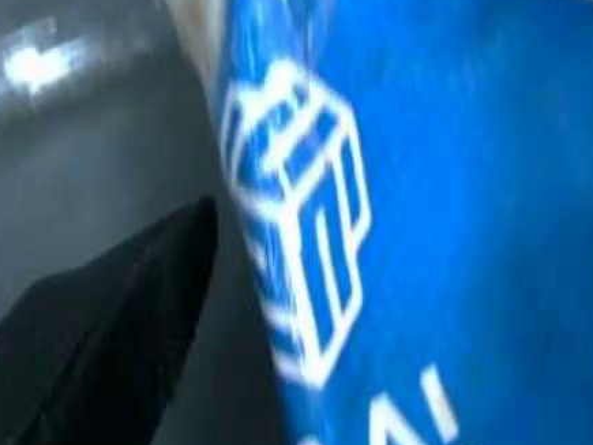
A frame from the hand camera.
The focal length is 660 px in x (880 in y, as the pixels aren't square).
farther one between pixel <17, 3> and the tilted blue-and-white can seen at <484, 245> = pixel <17, 3>
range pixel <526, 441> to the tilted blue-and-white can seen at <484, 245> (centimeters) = 2.0
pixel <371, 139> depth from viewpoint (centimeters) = 8.6
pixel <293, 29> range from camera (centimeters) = 8.4
